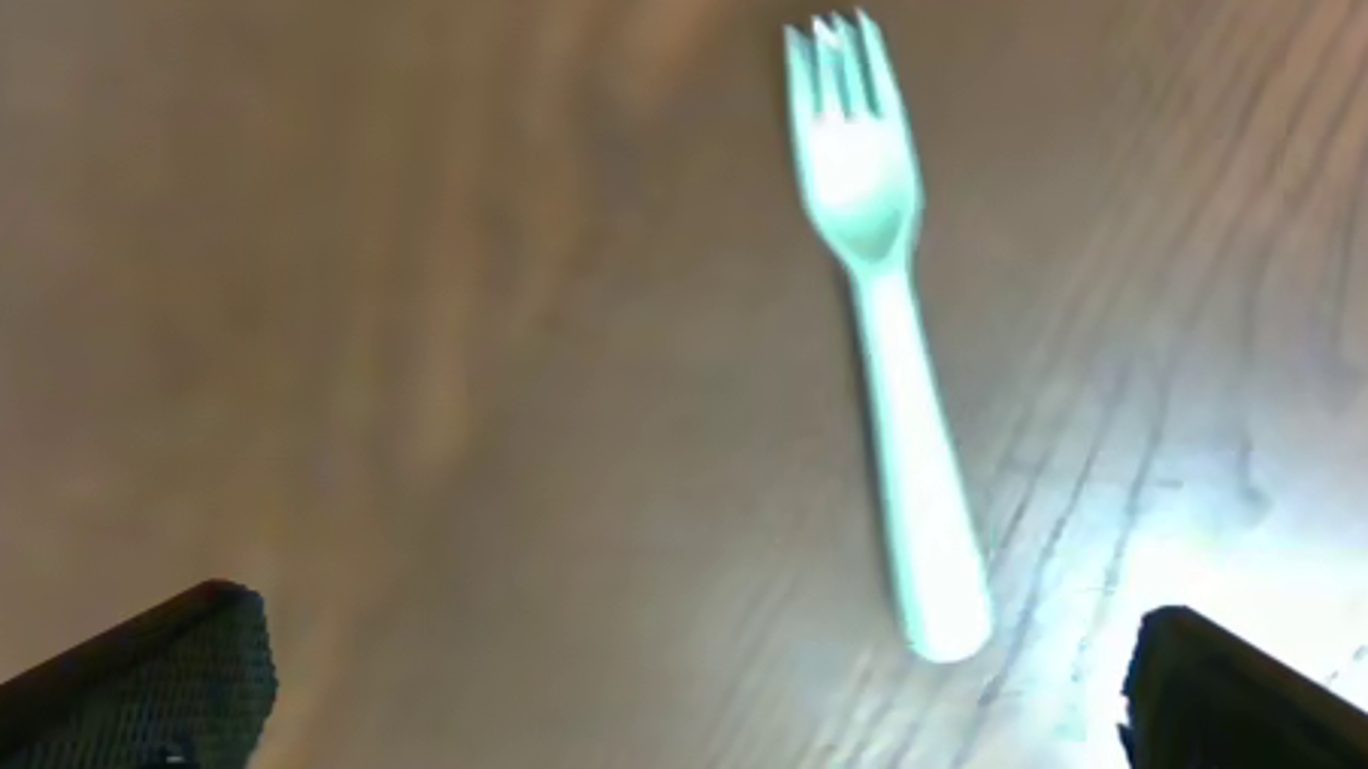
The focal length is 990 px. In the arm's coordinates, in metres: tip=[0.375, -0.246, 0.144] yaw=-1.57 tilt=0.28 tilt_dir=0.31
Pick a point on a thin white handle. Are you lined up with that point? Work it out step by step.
Thin white handle: at (924, 504)
Where the gripper would land: (747, 358)
Offset right in the picture ≈ 0.045 m
Offset up in the picture ≈ -0.035 m
Picture right, in the arm's axes = (cos(yaw), sin(yaw)) = (cos(-1.57), sin(-1.57)) = (0.001, -1.000)
Picture up, in the arm's axes = (-sin(yaw), cos(yaw)) = (1.000, 0.001)
Move = offset right × picture right + offset up × picture up = 0.045 × (0.001, -1.000) + (-0.035) × (1.000, 0.001) = (-0.035, -0.045) m
Goal = tip + move = (0.375, -0.246) + (-0.035, -0.045) = (0.340, -0.291) m
Distance to move = √((-0.035)² + (-0.045)²) = 0.057 m
Lined up (within 0.02 m)? 0.057 ≥ 0.02, so no
